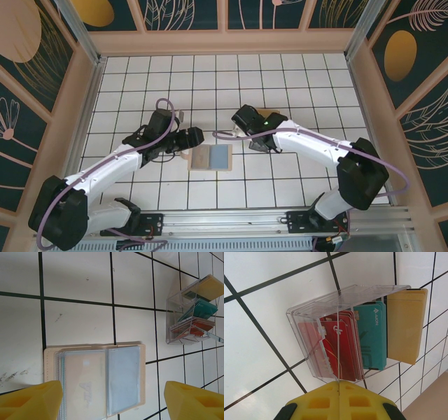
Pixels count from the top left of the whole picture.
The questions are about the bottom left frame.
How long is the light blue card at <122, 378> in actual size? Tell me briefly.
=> Maybe 0.097 m.
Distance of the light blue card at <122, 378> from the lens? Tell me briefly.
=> Around 0.207 m.
